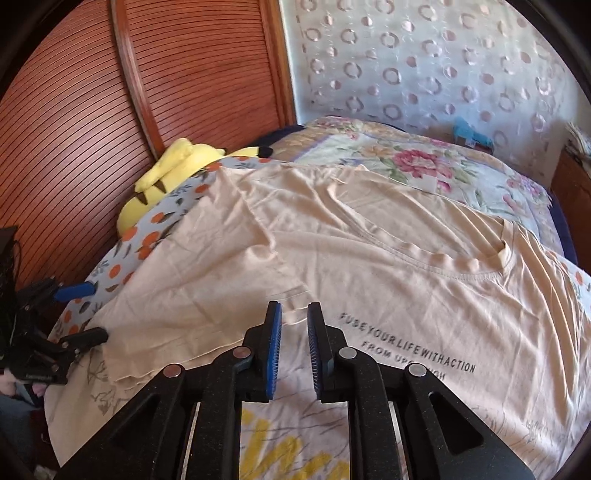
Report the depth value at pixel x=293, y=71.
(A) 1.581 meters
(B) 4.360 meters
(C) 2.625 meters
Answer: A
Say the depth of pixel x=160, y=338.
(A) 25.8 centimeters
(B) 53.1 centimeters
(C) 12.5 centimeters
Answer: C
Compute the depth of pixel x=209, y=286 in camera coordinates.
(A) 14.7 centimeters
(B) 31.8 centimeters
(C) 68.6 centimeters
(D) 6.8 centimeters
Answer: A
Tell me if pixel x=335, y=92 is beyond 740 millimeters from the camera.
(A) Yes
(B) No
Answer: A
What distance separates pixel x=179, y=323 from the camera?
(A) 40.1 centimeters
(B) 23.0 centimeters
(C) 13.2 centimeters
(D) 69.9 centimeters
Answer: C
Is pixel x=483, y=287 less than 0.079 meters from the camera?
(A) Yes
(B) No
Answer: B
